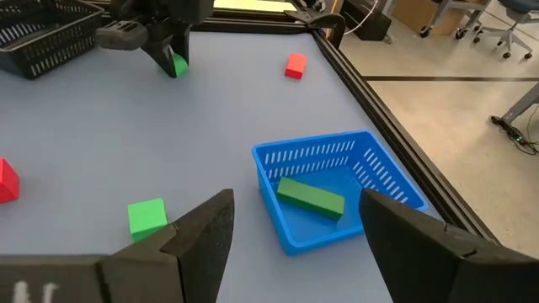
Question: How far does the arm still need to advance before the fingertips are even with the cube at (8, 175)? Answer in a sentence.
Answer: The axial distance from the jaws to the cube at (8, 175) is 12.6 centimetres.

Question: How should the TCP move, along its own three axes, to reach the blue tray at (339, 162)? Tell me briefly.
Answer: It's 7.5 centimetres right, 7.6 centimetres down and 21.9 centimetres forward.

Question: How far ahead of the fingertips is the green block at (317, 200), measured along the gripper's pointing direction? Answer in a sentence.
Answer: Measured along the approach axis, the fingertips are short of the green block at (317, 200) by 16.2 centimetres.

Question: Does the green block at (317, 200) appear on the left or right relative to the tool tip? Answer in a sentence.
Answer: Relative to my fingers, the green block at (317, 200) is on my right.

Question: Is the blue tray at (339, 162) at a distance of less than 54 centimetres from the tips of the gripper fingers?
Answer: yes

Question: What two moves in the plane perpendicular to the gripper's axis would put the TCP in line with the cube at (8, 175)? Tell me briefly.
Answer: Move the gripper 25.0 centimetres left and 5.0 centimetres down.

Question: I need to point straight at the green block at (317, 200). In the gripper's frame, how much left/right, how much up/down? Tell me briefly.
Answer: Move 3.9 centimetres right and 9.6 centimetres down.

